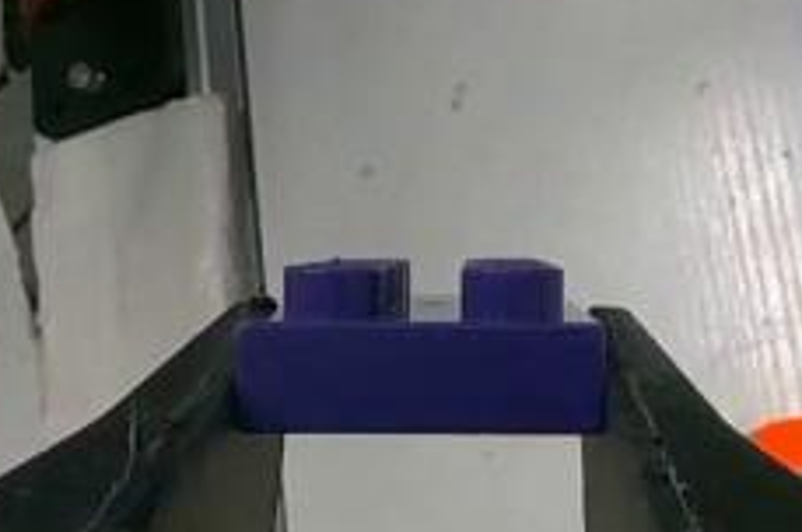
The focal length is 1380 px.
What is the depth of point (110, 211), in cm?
50.8
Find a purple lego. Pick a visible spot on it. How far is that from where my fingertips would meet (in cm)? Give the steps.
Where the fingertips would meet: at (429, 335), depth ≈ 14.9 cm
Purple lego: at (362, 355), depth ≈ 11.7 cm
Forward = object depth - fingertip depth = 11.7 - 14.9 = -3.2 cm
Right of the fingertips ≈ -0.4 cm
Down from the fingertips ≈ -0.2 cm
Total distance = √(forward² + right² + down²) = √((-3.2)² + (-0.4)² + (-0.2)²) = 3.2 cm
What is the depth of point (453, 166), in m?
0.45
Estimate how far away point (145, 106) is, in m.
0.51
